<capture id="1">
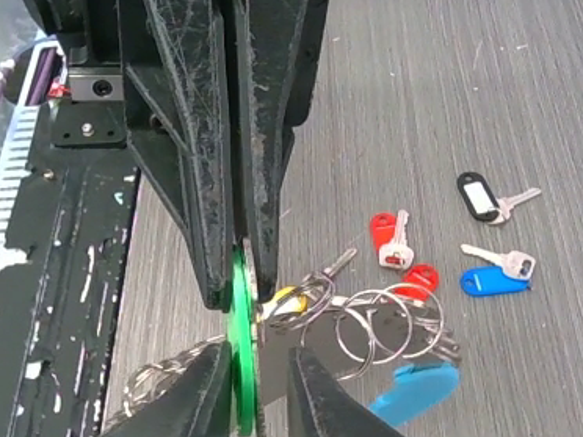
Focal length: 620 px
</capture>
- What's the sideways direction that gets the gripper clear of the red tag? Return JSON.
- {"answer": "left"}
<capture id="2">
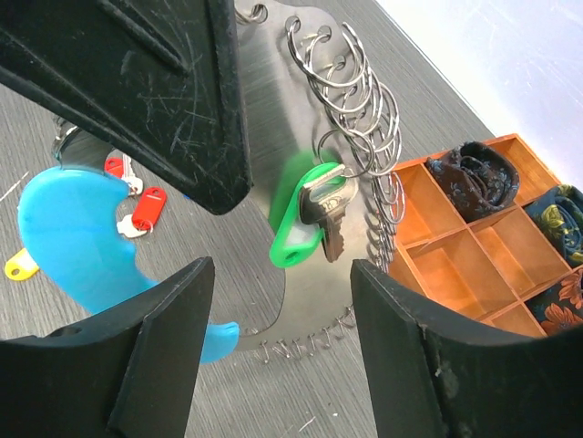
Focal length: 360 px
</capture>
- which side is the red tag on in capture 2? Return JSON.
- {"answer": "left"}
